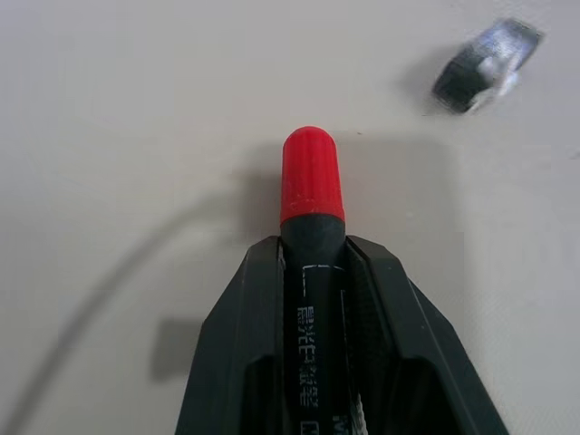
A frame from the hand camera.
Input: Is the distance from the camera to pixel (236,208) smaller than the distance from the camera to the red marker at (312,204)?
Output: no
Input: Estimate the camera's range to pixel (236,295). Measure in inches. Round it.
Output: 3 inches
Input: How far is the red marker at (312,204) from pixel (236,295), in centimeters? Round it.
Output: 3 centimeters
